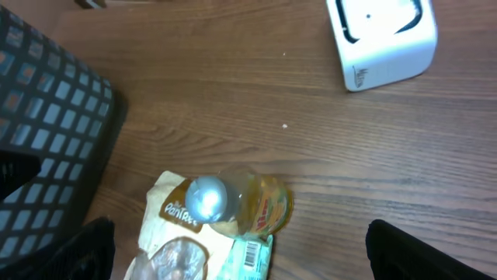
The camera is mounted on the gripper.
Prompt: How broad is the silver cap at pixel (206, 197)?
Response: 2.8 cm.

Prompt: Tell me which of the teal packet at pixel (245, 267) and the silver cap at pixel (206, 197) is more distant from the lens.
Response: The teal packet.

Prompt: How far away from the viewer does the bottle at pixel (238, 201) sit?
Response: 17.7 cm.

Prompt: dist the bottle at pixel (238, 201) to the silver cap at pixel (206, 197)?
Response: 2.9 cm.

